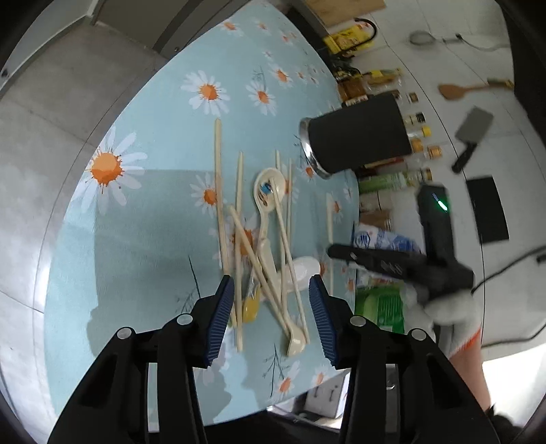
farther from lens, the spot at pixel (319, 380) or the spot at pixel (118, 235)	The spot at pixel (319, 380).
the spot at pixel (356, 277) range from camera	0.427 metres.
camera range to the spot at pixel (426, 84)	0.496 metres.
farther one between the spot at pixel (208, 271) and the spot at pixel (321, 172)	The spot at pixel (321, 172).
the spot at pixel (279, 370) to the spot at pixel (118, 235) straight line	0.218 metres.
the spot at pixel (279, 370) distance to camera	0.208 metres.
